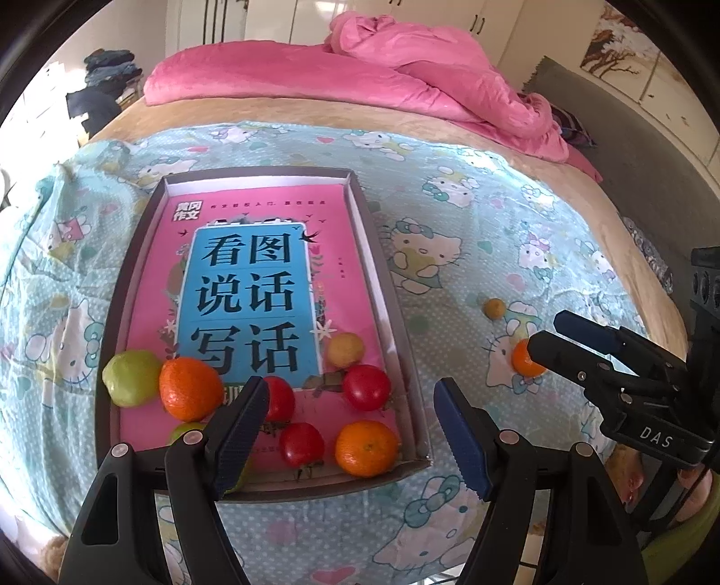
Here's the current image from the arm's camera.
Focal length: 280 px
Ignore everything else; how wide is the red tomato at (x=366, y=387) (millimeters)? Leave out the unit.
32

